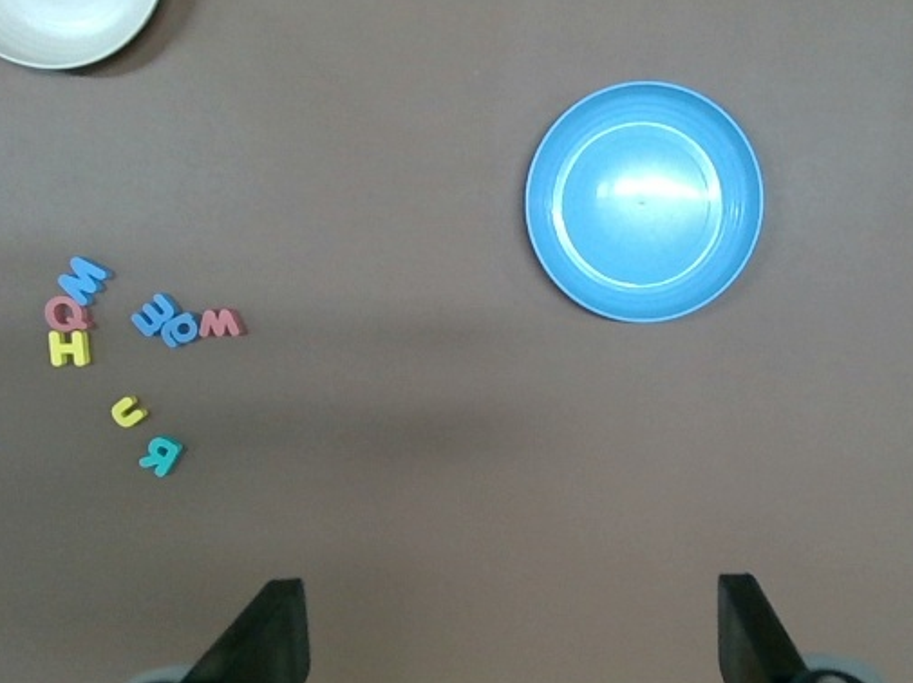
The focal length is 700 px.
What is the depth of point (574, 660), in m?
0.658
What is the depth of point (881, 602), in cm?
64.8
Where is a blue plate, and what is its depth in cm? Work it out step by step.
Pixel: (642, 192)
Opposite edges: (644, 84), (644, 320)
Size in pixels = 320 - 84 = 236 px
Actual size: about 19.5 cm
Distance = focal length * actual size / size in pixels = 700 * 19.5 / 236 = 57.8 cm
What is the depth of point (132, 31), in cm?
57.0
